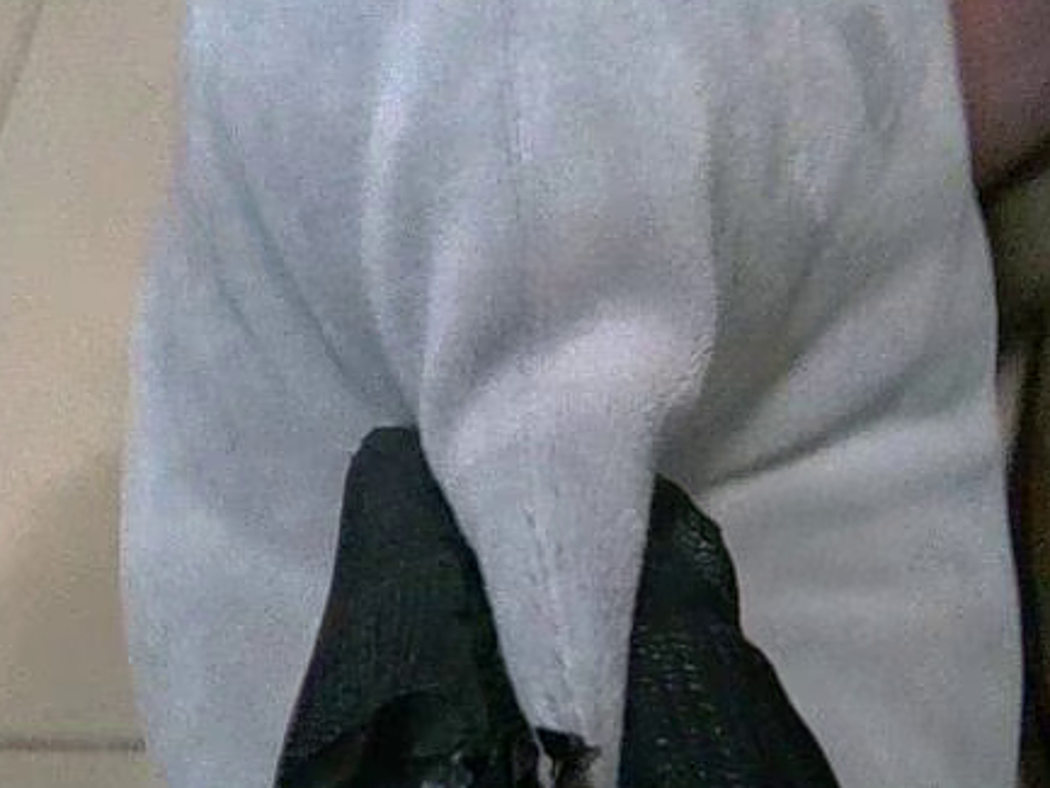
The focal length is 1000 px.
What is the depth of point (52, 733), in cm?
50.3
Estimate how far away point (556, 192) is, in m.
0.074
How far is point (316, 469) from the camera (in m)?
0.118
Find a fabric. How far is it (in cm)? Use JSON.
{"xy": [571, 178], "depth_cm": 7.4}
